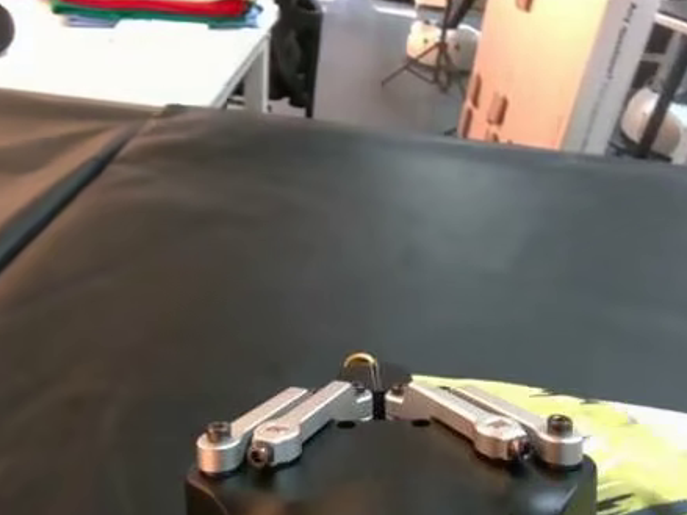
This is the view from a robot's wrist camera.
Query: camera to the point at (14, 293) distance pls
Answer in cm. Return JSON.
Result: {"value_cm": 26.7}
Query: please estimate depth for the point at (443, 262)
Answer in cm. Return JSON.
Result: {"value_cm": 32.9}
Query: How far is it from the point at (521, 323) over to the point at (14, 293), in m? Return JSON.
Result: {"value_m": 0.272}
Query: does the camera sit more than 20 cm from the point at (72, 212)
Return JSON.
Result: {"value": true}
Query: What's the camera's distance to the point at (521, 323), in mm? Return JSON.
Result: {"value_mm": 290}
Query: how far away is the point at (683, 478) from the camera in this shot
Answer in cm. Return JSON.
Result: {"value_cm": 19.8}
